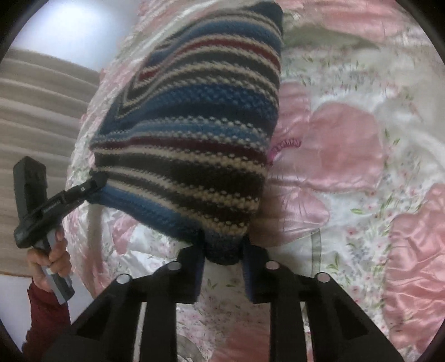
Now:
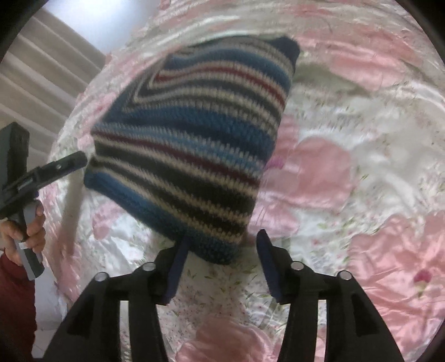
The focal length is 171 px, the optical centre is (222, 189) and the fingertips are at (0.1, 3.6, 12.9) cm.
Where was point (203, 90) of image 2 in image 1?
[186, 69]
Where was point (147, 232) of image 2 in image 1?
[162, 241]
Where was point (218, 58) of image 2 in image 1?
[198, 35]
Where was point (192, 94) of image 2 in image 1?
[175, 76]
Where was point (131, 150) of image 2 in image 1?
[125, 153]
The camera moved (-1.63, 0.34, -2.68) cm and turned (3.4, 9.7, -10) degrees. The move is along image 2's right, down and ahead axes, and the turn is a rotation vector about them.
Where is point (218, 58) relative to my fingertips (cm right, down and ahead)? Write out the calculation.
In image 1: (198, 35)
Lens distortion: noticeable, but triangulation still works here
Without the rotation = (198, 35) rotated by (-3.4, -9.7, 10) degrees = (196, 45)
Shift in x = 196 - 218 = -22 px
Pixels from centre = 196 - 222 = -26 px
Depth = (focal length × move right - pixels from centre × move ahead) / shift = (171 × (-1.63) - (-26) × (-2.68)) / (-22) = (-278.73 - 69.68) / (-22) = -348.41 / (-22) = 15.8 cm
Right of the camera ≈ -0.5 cm
Down from the camera ≈ -15.3 cm
Offset = (right, down, depth) - fingertips = (-0.5, -15.3, 15.8) - (0.1, 3.6, 12.9) = (-0.6, -18.9, 2.9) cm
Is that point where the fingertips would close? no
